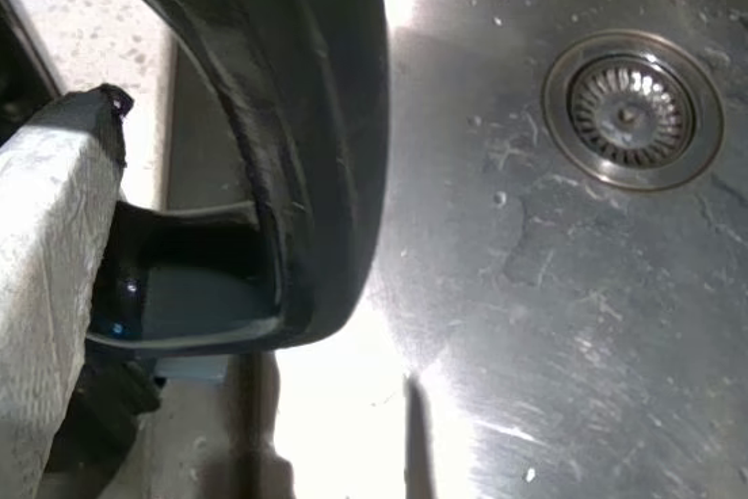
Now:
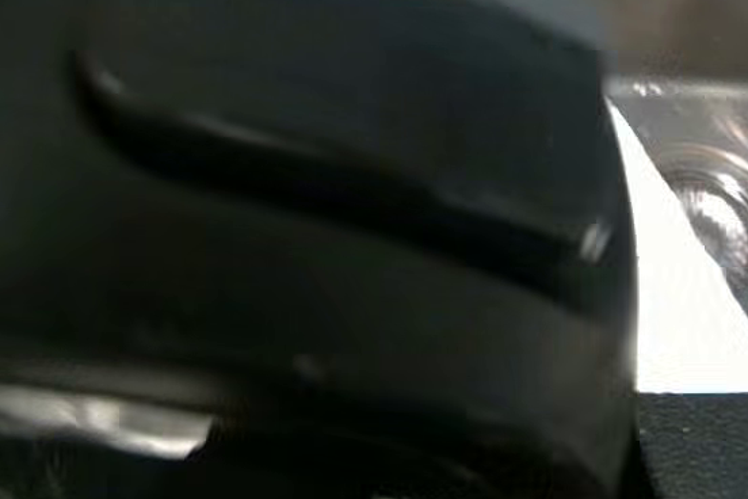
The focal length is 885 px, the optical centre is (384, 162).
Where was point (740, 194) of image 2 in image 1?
[667, 70]
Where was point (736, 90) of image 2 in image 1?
out of view
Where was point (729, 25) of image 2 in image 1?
out of view
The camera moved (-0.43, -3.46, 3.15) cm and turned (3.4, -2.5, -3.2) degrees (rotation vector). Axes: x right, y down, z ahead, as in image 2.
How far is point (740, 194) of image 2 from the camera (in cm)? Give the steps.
In image 1: (667, 70)
Lens distortion: small
Without the rotation = (667, 70) rotated by (-3.4, 2.5, 3.2) degrees = (712, 139)
Disparity in y = 139 - 194 = -55 px
Pixels from centre = 139 - 162 = -23 px
Depth = (focal length * move down - pixels from centre * move ahead) / disparity = (885 * (-3.46) - (-23) * 3.15) / (-55) = (-3062.1 - (-72.45)) / (-55) = -2989.65 / (-55) = 54.4 cm
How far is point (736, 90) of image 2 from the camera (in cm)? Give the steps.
In image 1: out of view, so can't triangulate
Depth by eye: about 56.7 cm
